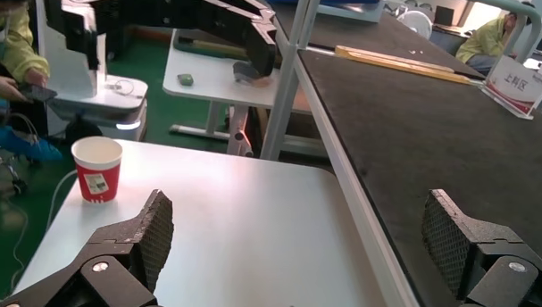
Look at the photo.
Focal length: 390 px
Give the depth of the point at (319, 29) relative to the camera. Estimated at 4.5ft.
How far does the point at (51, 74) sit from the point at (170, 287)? About 5.9ft apart.
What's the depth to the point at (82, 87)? The camera is 6.7ft from the point at (82, 87).
